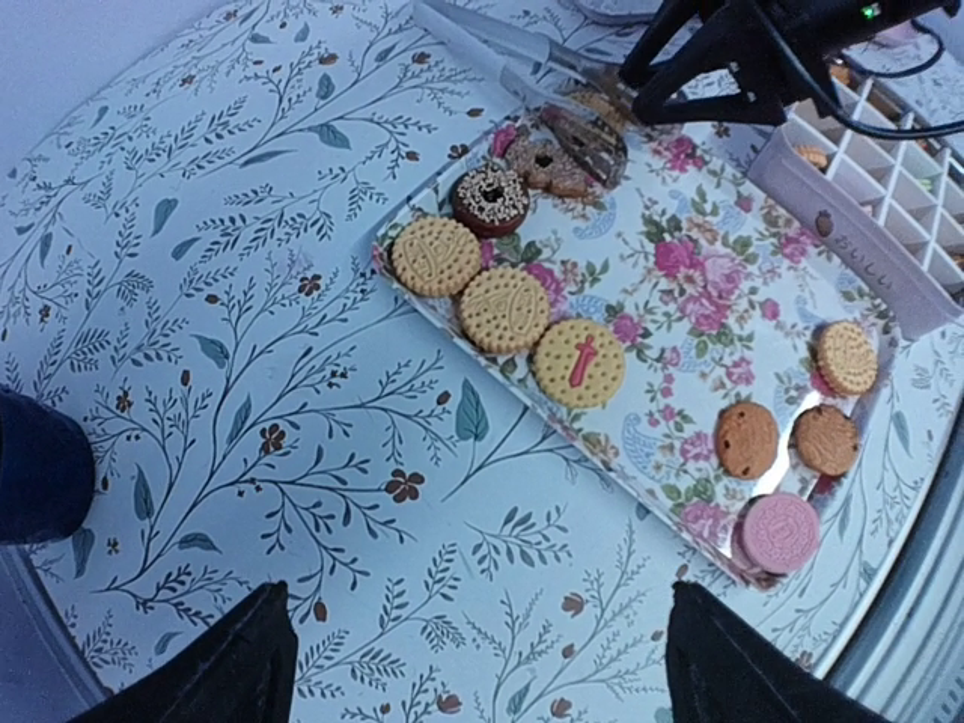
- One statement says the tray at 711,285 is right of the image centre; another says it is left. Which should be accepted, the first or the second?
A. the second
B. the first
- B
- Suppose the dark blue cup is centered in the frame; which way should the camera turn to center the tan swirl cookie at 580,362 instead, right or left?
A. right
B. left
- A
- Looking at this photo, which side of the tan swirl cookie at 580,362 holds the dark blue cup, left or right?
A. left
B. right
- A
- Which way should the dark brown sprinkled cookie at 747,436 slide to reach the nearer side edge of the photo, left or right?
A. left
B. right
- B
